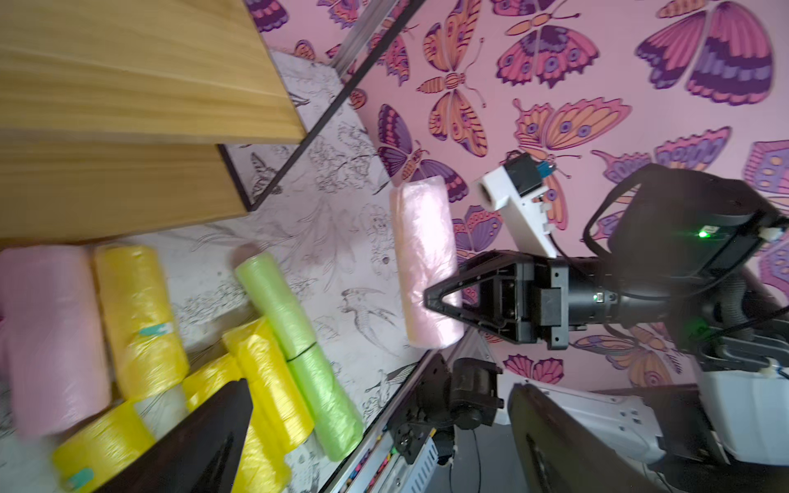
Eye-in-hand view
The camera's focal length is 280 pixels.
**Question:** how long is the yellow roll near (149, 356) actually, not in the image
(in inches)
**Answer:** 5.3 in.

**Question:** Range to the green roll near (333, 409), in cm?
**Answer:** 35.4 cm.

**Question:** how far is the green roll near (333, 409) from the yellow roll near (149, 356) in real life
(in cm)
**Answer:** 20.8 cm.

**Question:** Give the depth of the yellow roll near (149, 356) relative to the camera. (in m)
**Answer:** 0.253 m.

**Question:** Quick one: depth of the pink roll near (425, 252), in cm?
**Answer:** 22.7 cm.

